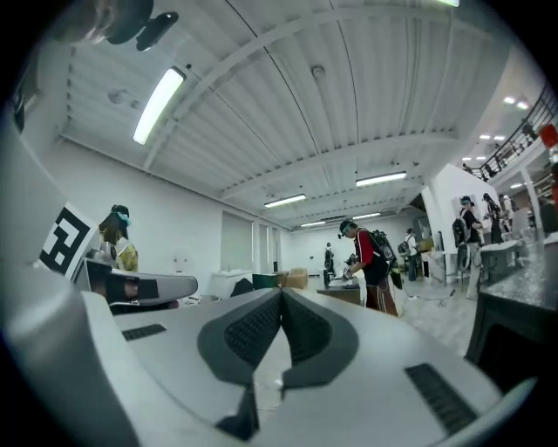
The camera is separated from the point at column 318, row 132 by 1.72 meters.
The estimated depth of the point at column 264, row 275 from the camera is 3.74 meters.
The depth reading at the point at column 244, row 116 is 1.40 meters.
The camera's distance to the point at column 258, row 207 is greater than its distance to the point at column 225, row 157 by 2.37 meters.
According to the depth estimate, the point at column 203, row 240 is 2.86 meters from the camera.
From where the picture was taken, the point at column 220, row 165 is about 2.27 meters away.
